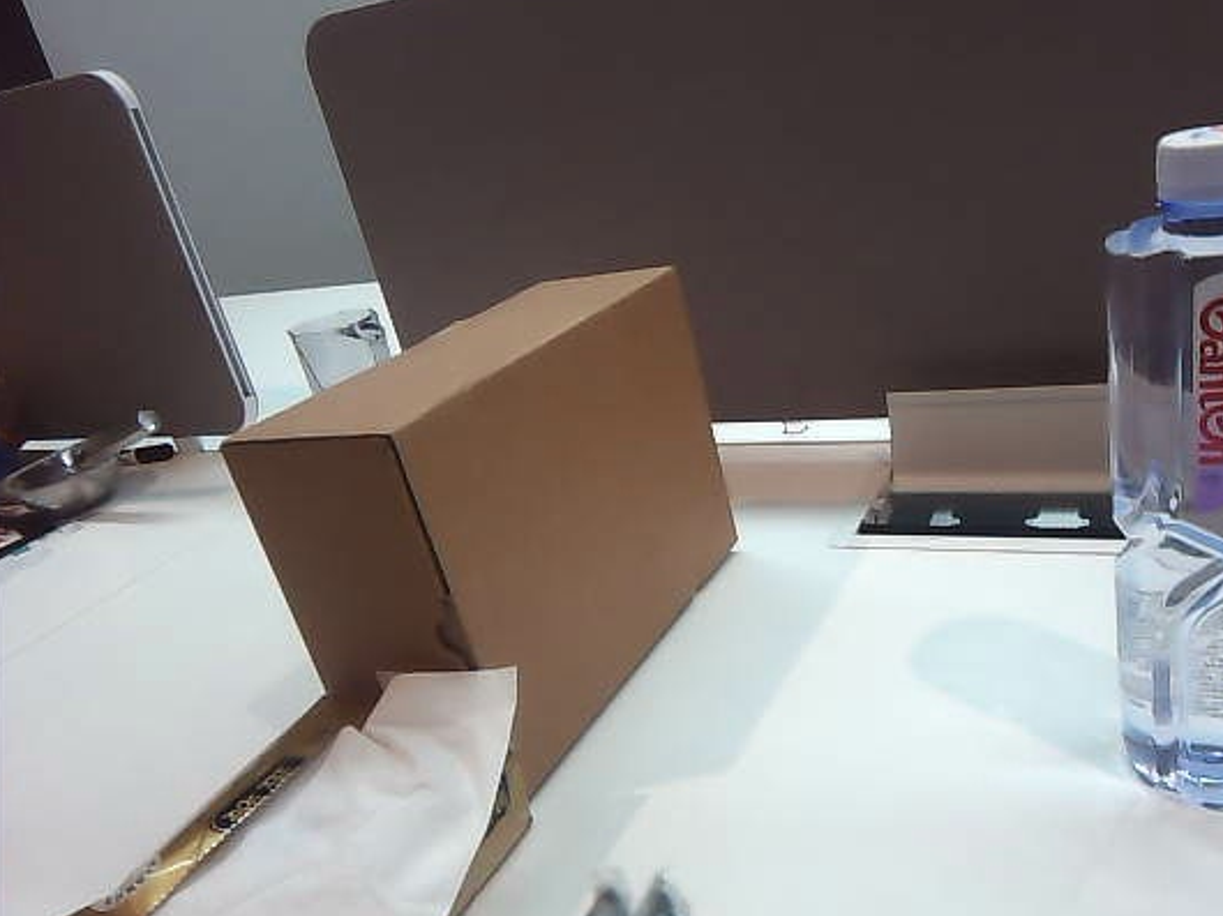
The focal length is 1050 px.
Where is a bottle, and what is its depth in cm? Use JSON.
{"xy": [1212, 474], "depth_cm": 32.8}
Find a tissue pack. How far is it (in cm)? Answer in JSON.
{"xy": [314, 866], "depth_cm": 35.4}
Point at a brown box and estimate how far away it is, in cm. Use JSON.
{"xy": [499, 474], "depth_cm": 42.9}
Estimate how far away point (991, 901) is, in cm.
36.2
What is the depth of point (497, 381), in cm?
42.9
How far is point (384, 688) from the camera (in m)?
0.441
